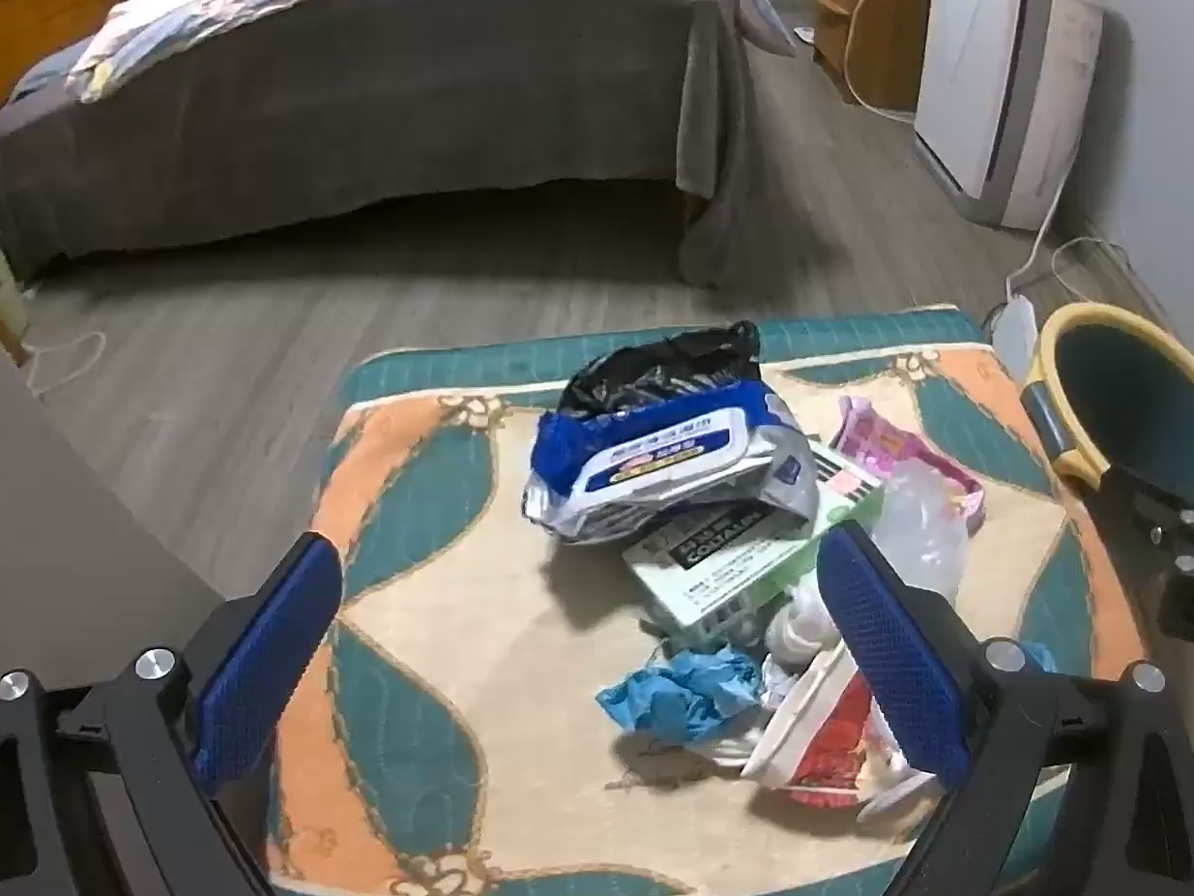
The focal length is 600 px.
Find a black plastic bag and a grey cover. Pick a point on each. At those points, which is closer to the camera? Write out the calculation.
Black plastic bag: pixel (654, 373), depth ≈ 37.1 cm
Grey cover: pixel (599, 63), depth ≈ 72.0 cm
Depths: 37.1 < 72.0
Answer: black plastic bag
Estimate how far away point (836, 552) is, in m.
0.102
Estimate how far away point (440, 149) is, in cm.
83.8
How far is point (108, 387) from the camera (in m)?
0.816
